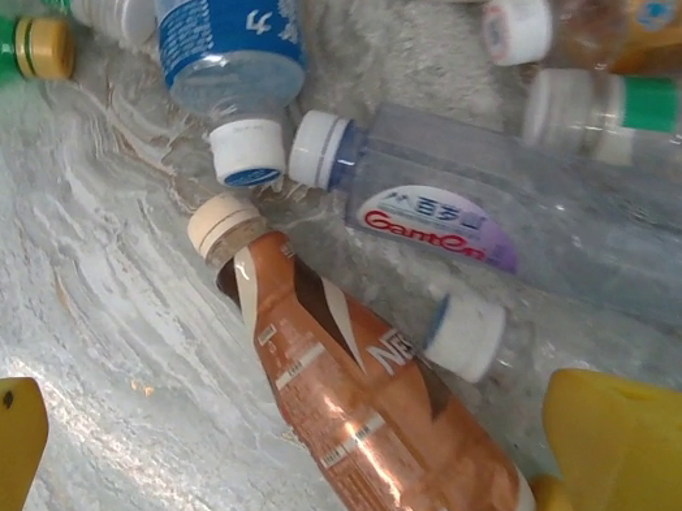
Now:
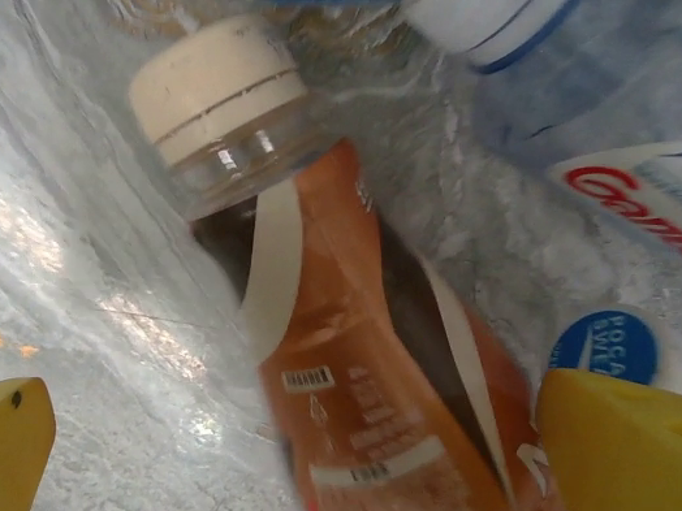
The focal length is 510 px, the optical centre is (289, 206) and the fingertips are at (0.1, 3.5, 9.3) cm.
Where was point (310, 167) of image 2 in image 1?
[256, 239]
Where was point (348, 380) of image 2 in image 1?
[280, 326]
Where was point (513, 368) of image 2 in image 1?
[376, 320]
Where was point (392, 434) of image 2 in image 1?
[301, 346]
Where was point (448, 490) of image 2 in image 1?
[328, 366]
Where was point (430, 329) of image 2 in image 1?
[317, 298]
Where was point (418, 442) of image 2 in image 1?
[312, 347]
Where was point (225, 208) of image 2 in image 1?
[224, 266]
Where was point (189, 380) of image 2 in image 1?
[236, 400]
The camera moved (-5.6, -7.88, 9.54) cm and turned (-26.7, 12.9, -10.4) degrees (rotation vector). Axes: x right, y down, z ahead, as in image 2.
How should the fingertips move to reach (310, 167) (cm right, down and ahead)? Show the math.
Match in image 1: (256, 239)
Lens distortion: small
Corrected for the turn = (256, 239) rotated by (26.7, -12.9, 10.4) degrees = (145, -34)
Disparity in y = -34 - 167 = -201 px
Pixels from centre = -34 - 206 = -240 px
Depth = (focal length * move down - pixels from centre * move ahead) / disparity = (510 * (-7.88) - (-240) * 9.54) / (-201) = (-4018.8 - (-2289.6)) / (-201) = -1729.2 / (-201) = 8.6 cm
Right of the camera = (x - centre x) * depth / focal length = (310 - 289) * 8.6 / 510 = 0.4 cm
Down from the camera = (y - centre y) * depth / focal length = (167 - 206) * 8.6 / 510 = -0.7 cm
From the fingertips = (right, down, depth) - fingertips = (0.4, -0.7, 8.6) - (0.1, 3.5, 9.3) = (0.3, -4.2, -0.7) cm
Would the fingertips close on that exact spot? no
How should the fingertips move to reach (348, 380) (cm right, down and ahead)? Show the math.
Match in image 1: (280, 326)
Lens distortion: small
Corrected for the turn = (280, 326) rotated by (26.7, -12.9, 10.4) degrees = (161, 69)
Disparity in y = 69 - 380 = -311 px
Pixels from centre = 69 - 206 = -137 px
Depth = (focal length * move down - pixels from centre * move ahead) / disparity = (510 * (-7.88) - (-137) * 9.54) / (-311) = (-4018.8 - (-1306.98)) / (-311) = -2711.82 / (-311) = 8.7 cm
Right of the camera = (x - centre x) * depth / focal length = (348 - 289) * 8.7 / 510 = 1.0 cm
Down from the camera = (y - centre y) * depth / focal length = (380 - 206) * 8.7 / 510 = 3.0 cm
From the fingertips = (right, down, depth) - fingertips = (1.0, 3.0, 8.7) - (0.1, 3.5, 9.3) = (0.9, -0.5, -0.6) cm
Would the fingertips close on that exact spot? yes
